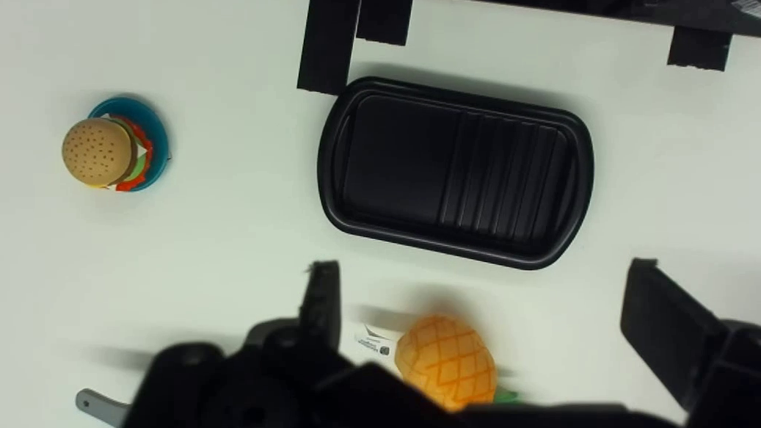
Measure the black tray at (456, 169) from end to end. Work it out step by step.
Real span ≈ 25.9 cm
Edge pixels: (319, 150), (589, 197)
Apparent span = √((589 - 319)² + (197 - 150)²) = 274 px
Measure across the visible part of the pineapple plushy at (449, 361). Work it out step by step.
Real span ≈ 10.0 cm
Edge pixels: (407, 332), (494, 392)
Apparent span = √((494 - 407)² + (392 - 332)²) = 106 px
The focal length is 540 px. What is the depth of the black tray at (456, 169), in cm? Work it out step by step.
Depth = focal length · real span / apparent span = 540 · 25.9 / 274 = 51.0 cm
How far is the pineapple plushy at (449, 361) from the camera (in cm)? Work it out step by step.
Depth = focal length · real span / apparent span = 540 · 10.0 / 106 = 50.9 cm
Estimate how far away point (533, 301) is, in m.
0.551
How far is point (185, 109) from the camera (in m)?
0.569
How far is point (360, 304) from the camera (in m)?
0.578
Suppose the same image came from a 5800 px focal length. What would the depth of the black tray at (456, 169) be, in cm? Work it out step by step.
Depth = focal length · real span / apparent span = 5800 · 25.9 / 274 = 548.2 cm
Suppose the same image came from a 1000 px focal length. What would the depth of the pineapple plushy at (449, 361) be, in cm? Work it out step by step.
Depth = focal length · real span / apparent span = 1000 · 10.0 / 106 = 94.3 cm
